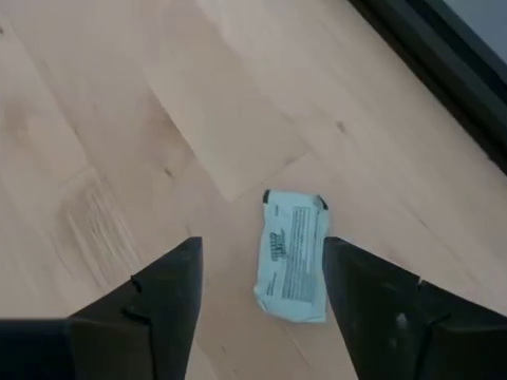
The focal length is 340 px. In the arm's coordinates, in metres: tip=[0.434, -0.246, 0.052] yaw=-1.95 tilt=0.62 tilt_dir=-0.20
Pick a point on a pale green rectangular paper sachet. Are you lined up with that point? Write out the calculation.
Pale green rectangular paper sachet: pixel (292, 284)
Spot straight below the gripper: (265, 259)
Offset right in the image ≈ 0.012 m
Offset up in the image ≈ -0.011 m
Image right, in the arm's axes = (cos(yaw), sin(yaw)) = (cos(-1.95), sin(-1.95)) = (-0.370, -0.929)
Image up, in the arm's axes = (-sin(yaw), cos(yaw)) = (0.929, -0.370)
Move = offset right * image right + offset up * image up = 0.012 * (-0.370, -0.929) + (-0.011) * (0.929, -0.370) = (-0.015, -0.007) m
New position = tip + move = (0.434, -0.246) + (-0.015, -0.007) = (0.419, -0.253) m
Length of the move = sqrt((-0.015)^2 + (-0.007)^2) = 0.017 m
Lined up (within 0.02 m)? 0.017 < 0.02, so yes
